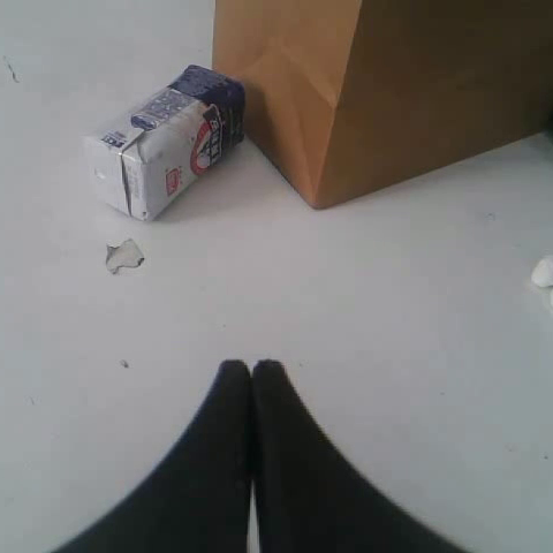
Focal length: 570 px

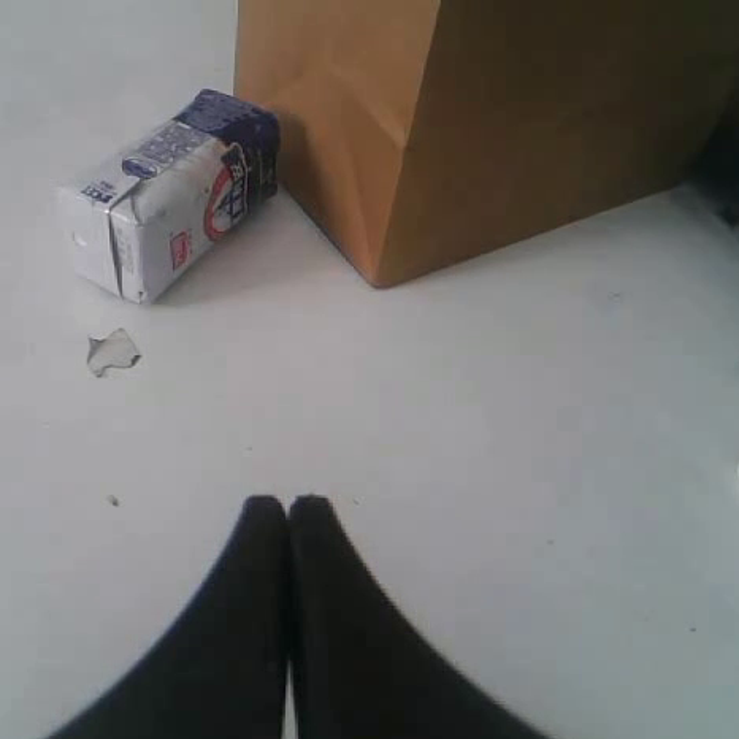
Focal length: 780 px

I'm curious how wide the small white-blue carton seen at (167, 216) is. roughly 5.3 centimetres
